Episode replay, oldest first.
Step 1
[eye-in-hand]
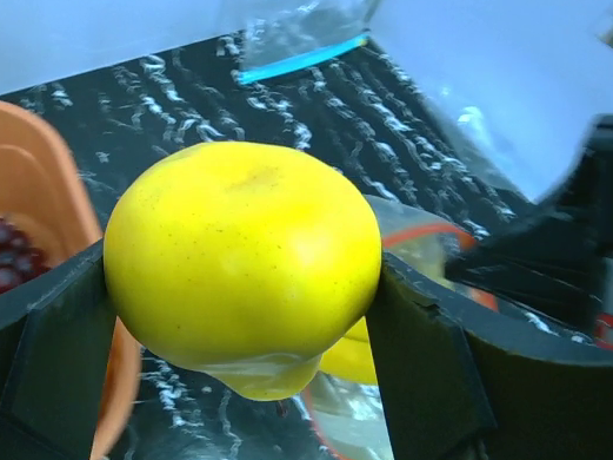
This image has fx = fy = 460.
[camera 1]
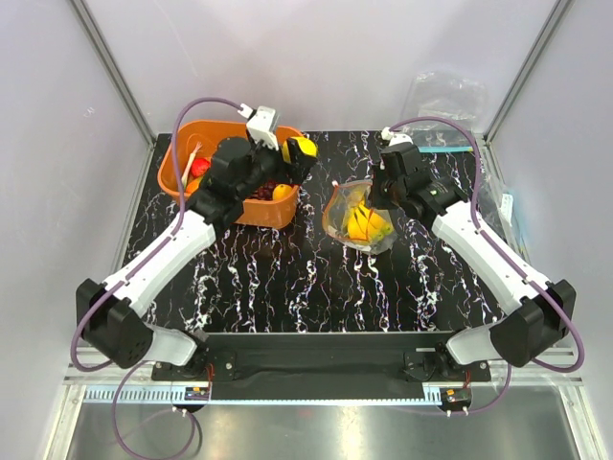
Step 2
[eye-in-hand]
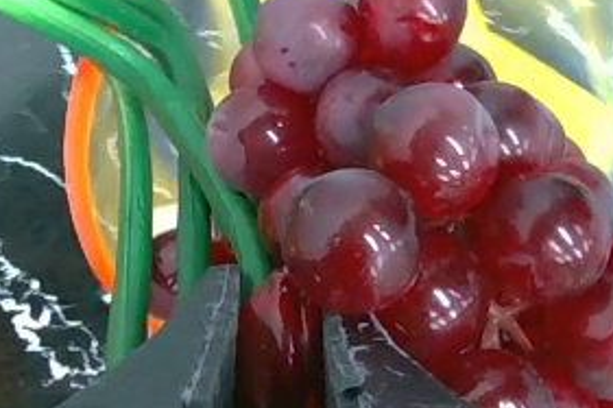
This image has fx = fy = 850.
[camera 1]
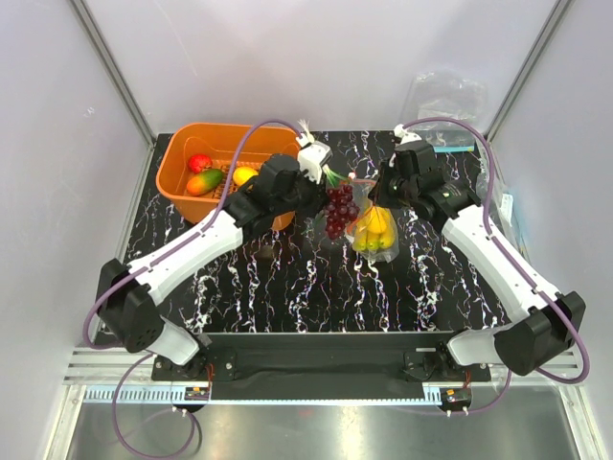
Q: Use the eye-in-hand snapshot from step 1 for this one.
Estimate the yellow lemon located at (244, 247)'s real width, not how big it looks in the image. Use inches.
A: 2.7
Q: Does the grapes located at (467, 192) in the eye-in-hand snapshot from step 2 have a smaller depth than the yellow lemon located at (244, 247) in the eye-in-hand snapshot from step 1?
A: Nope
